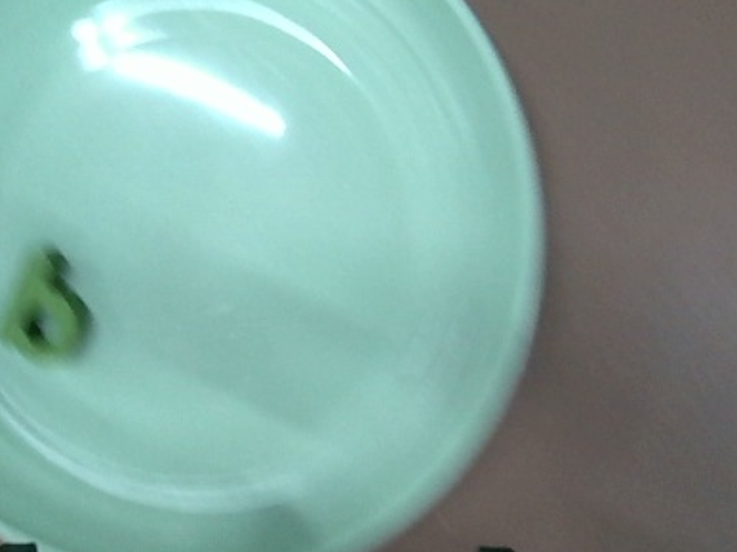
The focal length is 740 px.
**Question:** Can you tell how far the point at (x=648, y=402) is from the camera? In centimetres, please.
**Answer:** about 22 cm

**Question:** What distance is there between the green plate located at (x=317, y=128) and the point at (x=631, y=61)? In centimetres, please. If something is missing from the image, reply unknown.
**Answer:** about 9 cm

